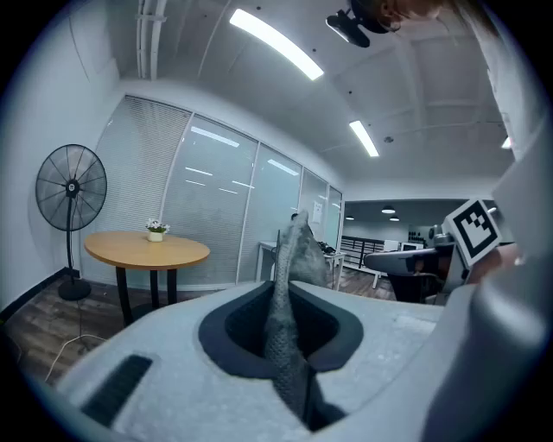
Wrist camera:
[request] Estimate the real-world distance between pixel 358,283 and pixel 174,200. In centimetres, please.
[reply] 366.5 cm
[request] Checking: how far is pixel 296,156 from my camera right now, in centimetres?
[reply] 258.3 cm
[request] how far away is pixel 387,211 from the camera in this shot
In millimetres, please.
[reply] 3928 mm
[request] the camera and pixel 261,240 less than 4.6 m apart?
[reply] yes
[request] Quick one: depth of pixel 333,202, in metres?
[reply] 3.638 m
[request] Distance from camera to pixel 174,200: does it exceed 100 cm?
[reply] yes
